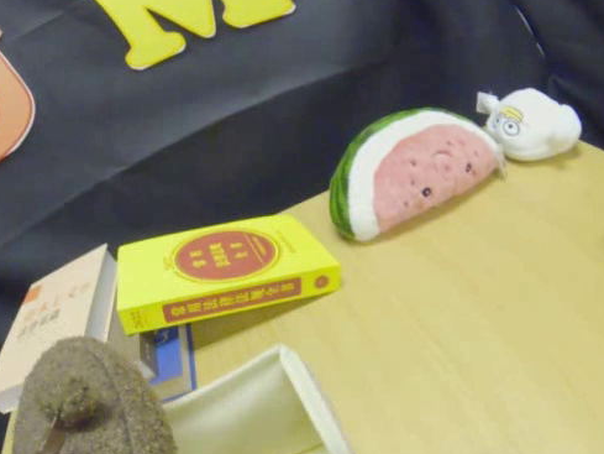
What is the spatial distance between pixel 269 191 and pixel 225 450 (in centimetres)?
63.3

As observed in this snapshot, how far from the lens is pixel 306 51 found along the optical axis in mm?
741

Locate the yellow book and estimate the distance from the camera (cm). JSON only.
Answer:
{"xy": [227, 269], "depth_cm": 46.0}

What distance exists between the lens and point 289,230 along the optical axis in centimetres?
55.8

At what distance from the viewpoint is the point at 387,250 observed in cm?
54.5

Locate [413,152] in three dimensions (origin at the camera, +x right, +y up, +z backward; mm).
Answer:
(159, 122, -531)

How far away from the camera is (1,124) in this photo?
575mm

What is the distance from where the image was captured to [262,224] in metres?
0.572

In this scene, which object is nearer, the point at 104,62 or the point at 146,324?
the point at 146,324

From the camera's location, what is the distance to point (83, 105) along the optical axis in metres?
0.629

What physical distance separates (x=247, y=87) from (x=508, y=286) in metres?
0.586

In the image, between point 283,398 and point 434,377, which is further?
point 434,377

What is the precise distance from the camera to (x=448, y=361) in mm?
352

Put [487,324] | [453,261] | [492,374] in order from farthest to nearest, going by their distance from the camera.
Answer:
[453,261] > [487,324] > [492,374]

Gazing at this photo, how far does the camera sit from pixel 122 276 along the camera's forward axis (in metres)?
0.447

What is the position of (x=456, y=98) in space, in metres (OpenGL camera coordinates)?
(0.412, 0.386, -0.895)

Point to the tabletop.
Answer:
(546, 397)

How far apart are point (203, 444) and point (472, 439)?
224 mm

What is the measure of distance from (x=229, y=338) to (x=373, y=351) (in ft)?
0.605
